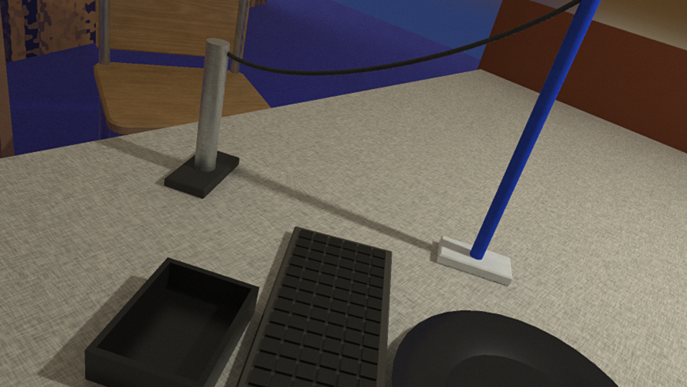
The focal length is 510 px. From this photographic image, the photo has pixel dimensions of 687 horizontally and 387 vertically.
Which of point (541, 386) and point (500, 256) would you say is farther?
point (500, 256)

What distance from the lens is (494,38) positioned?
56.6 centimetres

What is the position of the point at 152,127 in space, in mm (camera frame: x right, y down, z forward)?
(-447, -154, 1201)

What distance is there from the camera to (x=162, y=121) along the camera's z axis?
4.022 ft

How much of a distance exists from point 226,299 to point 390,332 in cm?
17.8

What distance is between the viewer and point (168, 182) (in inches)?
26.98

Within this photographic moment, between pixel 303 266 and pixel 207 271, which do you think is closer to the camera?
pixel 207 271

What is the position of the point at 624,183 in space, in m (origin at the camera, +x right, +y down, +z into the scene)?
(0.611, -0.023, 1.113)

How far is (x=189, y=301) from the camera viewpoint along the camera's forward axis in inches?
20.43

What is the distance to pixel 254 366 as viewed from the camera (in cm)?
45.4

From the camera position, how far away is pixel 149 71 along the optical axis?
1482mm

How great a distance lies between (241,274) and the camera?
0.576 metres

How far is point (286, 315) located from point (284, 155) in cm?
38.9

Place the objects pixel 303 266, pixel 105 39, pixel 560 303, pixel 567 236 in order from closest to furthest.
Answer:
pixel 303 266 < pixel 560 303 < pixel 567 236 < pixel 105 39

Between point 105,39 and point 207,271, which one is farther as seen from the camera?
point 105,39

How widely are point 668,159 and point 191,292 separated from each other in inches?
51.54

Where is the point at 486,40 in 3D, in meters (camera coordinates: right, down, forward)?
(0.159, -0.170, 0.569)

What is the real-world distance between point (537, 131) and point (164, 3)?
1208mm

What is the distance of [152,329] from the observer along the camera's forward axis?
0.477m

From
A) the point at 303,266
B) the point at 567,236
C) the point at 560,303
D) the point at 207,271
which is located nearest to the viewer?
the point at 207,271

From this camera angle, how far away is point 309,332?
504 millimetres

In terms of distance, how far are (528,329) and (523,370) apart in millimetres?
59

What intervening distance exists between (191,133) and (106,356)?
495 mm
